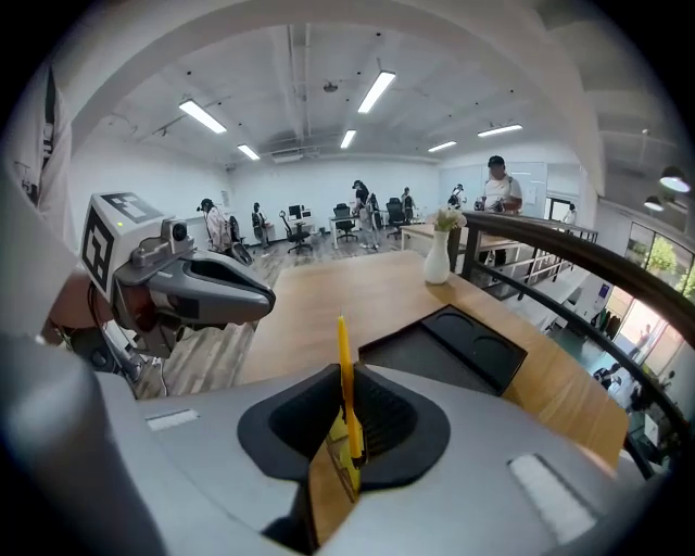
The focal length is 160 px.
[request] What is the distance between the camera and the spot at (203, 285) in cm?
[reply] 11.5
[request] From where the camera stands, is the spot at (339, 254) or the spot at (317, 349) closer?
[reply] spot at (317, 349)
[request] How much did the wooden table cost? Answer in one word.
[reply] Unknown
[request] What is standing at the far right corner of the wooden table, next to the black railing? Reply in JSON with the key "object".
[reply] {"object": "white vase with flowers"}
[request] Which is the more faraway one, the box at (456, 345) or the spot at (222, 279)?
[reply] box at (456, 345)
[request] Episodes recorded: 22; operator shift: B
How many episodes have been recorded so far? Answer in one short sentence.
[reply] 22 episodes have been recorded so far.
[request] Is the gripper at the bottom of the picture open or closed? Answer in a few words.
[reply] Mostly closed, on something yellow
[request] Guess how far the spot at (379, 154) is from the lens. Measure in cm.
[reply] 484.3
